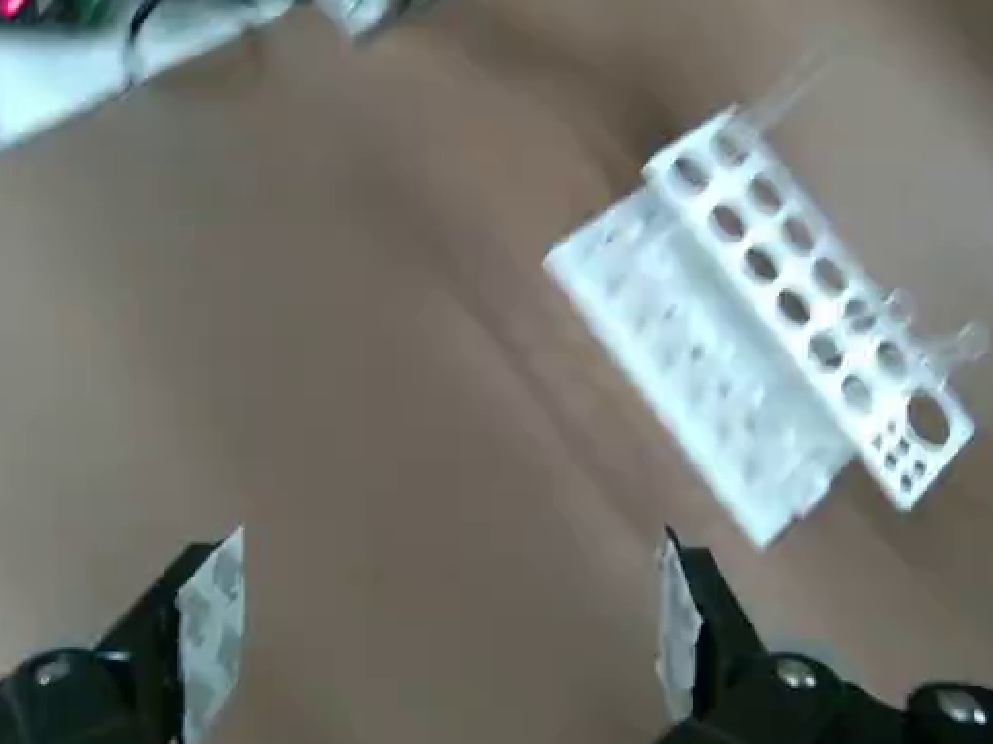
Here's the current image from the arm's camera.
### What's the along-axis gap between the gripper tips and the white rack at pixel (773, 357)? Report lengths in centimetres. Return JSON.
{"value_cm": 34.1}

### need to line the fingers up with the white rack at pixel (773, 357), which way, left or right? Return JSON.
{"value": "right"}

